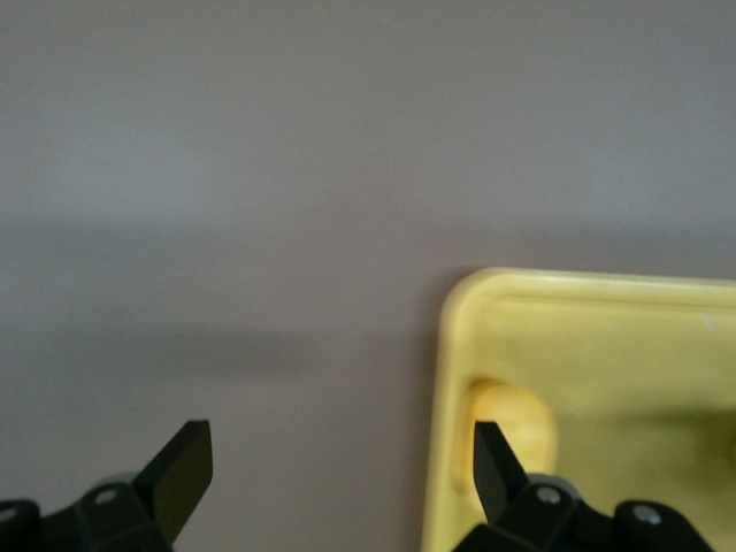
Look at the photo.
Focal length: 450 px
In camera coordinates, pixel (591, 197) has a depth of 30.3 centimeters.
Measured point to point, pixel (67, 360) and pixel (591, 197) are 39.7 centimeters apart.
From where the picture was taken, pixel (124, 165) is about 30.9 centimeters away.
